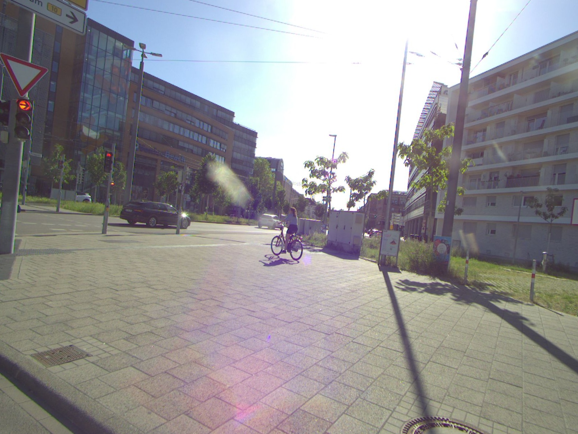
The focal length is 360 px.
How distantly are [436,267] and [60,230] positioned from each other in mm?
14290

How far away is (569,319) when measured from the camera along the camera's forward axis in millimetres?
6424

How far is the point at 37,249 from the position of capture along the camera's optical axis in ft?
30.1

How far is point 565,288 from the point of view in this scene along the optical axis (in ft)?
39.3

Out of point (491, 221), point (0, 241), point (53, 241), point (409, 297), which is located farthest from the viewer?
point (491, 221)

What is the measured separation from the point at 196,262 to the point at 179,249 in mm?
2629

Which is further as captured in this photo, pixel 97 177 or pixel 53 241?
pixel 97 177

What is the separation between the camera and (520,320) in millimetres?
6056

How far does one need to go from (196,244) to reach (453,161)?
9.63m

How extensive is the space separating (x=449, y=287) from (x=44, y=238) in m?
12.1

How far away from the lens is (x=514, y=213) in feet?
121

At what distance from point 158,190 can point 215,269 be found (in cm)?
6533

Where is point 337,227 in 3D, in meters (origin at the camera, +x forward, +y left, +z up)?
(17.64, -2.44, -0.49)

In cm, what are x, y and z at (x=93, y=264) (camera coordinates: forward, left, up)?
(770, 409, -97)

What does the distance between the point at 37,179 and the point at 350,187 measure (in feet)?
181

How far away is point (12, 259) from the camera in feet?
24.6

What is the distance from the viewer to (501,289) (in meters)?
9.64

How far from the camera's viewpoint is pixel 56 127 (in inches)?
2470

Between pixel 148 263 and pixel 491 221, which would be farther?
pixel 491 221

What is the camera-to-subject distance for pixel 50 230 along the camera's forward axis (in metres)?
14.2

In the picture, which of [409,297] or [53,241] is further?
[53,241]

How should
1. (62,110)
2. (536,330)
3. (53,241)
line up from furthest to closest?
(62,110), (53,241), (536,330)

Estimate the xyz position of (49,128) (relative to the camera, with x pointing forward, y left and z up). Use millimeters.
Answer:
(61989, 39612, 14064)
